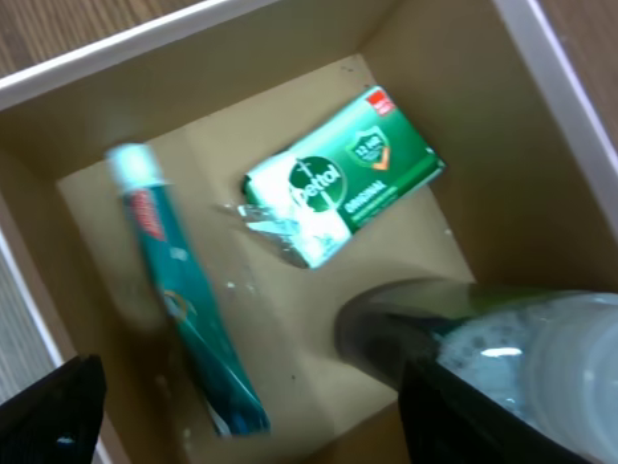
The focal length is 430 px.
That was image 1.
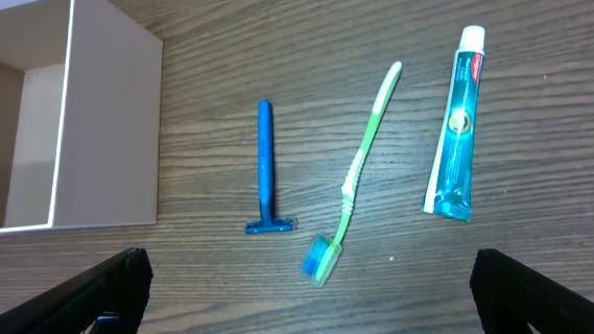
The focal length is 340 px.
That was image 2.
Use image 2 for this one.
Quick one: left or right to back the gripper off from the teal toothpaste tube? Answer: left
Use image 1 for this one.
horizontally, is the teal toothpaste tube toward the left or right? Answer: left
